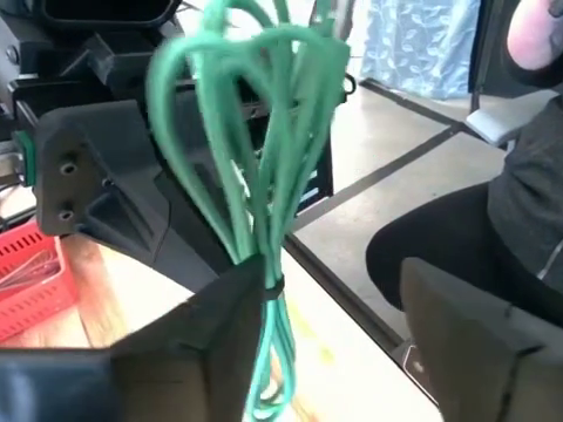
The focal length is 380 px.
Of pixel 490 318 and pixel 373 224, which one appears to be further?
pixel 373 224

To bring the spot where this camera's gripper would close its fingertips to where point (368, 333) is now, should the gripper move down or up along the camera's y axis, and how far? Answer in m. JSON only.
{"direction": "down", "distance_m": 0.098}

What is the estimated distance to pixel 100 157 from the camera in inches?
4.66

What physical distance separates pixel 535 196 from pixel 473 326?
0.57 m

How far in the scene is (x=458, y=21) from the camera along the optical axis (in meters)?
2.27

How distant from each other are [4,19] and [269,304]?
0.424 feet

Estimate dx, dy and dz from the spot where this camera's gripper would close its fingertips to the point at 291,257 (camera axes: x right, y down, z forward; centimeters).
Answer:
(-0.3, 3.4, 33.7)

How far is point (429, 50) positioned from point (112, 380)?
2897mm

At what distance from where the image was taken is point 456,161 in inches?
80.63

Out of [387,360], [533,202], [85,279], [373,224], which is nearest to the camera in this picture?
[387,360]

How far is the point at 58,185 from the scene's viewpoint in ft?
0.41

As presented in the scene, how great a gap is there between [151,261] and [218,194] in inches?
1.37

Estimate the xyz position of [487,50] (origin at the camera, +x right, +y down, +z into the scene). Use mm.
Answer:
(1311, -1020, 2345)

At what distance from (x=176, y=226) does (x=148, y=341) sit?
67mm

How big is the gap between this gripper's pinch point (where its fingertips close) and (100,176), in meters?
0.09

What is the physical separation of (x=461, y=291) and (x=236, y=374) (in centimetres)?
5.0

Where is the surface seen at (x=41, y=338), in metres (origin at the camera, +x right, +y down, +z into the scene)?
(-0.255, 0.136, 0.413)

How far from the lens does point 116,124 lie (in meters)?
0.12

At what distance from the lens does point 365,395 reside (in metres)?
0.32

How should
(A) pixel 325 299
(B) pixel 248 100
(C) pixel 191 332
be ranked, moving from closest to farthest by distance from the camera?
(C) pixel 191 332, (B) pixel 248 100, (A) pixel 325 299

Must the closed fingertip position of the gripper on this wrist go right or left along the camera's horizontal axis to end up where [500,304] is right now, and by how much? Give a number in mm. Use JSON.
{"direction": "right", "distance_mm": 28}

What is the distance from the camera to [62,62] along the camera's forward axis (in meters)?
0.13

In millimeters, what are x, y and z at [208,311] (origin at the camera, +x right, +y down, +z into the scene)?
(-14, 19, 74)

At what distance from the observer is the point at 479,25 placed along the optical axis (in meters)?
2.29

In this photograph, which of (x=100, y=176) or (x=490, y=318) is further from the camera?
(x=100, y=176)

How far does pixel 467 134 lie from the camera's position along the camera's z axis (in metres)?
2.24

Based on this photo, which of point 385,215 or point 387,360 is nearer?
point 387,360
